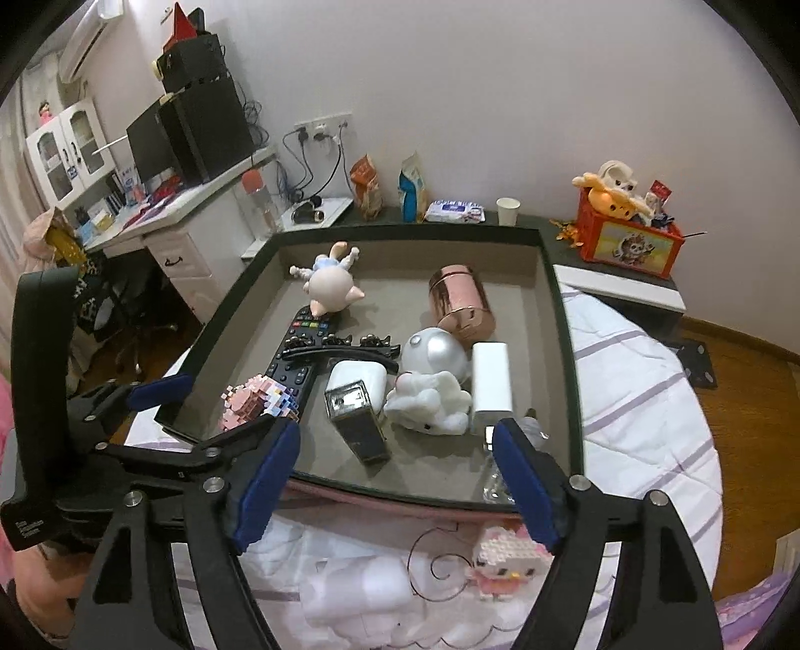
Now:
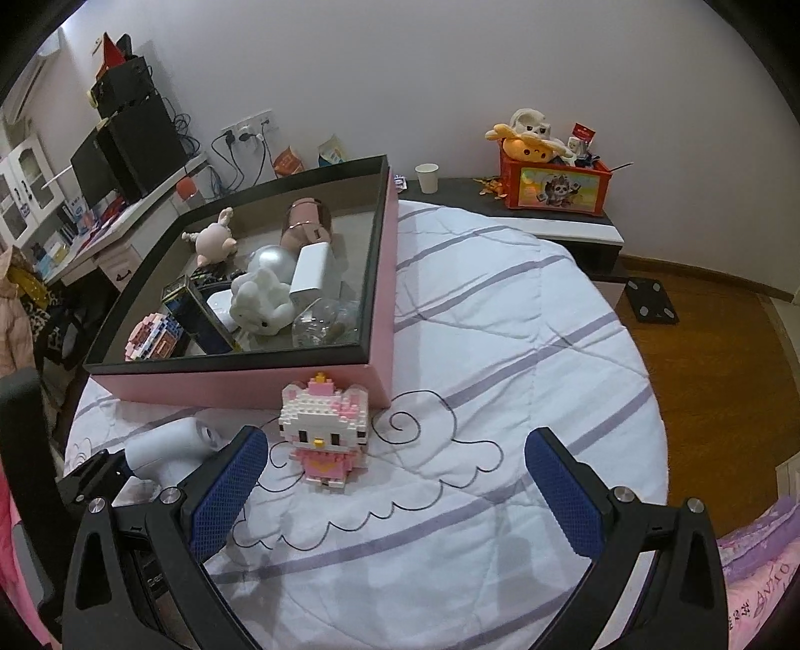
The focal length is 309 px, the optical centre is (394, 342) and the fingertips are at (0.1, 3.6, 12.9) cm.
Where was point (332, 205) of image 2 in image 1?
[477, 270]
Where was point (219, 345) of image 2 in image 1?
[374, 448]
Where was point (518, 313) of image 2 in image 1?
[653, 439]
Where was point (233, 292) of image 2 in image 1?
[398, 388]
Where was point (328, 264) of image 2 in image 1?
[507, 372]
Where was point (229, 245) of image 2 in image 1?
[355, 296]
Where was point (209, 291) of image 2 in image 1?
[334, 357]
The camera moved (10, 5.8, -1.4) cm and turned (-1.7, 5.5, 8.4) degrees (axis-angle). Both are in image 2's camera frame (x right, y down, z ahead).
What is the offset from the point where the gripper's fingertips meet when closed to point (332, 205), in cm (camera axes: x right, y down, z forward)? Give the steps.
In image 1: (477, 270)
Lens distortion: too large to triangulate
Estimated depth ≈ 30.2 cm
Right of the camera ≈ -6.7 cm
Down from the camera ≈ -14.7 cm
From the fingertips = (right, down, depth) - fingertips = (-6.7, -14.7, 30.2) - (0.1, 3.6, 12.9) = (-6.8, -18.3, 17.3) cm
Between the fingers? no
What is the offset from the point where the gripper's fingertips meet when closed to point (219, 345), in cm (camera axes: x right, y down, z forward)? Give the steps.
In image 1: (374, 448)
Lens distortion: too large to triangulate
Estimated depth ≈ 18.6 cm
Right of the camera ≈ -11.9 cm
Down from the camera ≈ 0.2 cm
From the fingertips = (right, down, depth) - fingertips = (-11.9, 0.2, 18.6) - (0.1, 3.6, 12.9) = (-12.0, -3.4, 5.7) cm
Between the fingers? no
